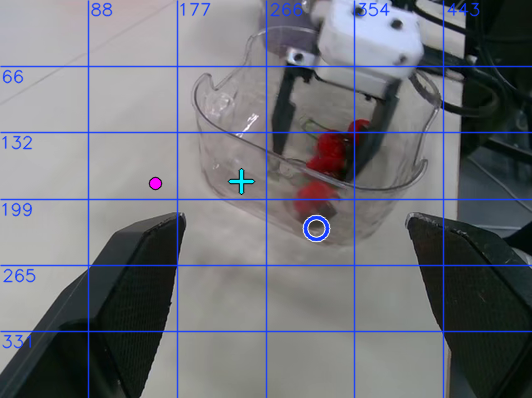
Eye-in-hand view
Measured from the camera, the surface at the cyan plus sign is 22 cm away.
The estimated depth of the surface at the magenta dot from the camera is 24 cm.
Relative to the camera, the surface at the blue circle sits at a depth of 23 cm.
